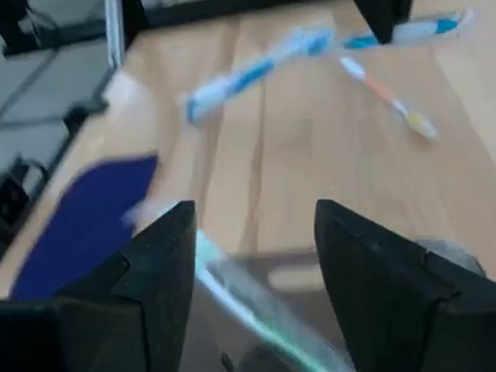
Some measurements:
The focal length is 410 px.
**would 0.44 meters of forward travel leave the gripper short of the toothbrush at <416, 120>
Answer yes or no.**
no

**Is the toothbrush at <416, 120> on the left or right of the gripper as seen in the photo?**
right

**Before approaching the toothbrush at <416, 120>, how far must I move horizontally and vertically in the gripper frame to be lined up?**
right by 0.175 meters, down by 0.054 meters

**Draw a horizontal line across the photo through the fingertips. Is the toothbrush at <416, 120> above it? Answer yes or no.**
yes

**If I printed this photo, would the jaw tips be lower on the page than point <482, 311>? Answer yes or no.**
no

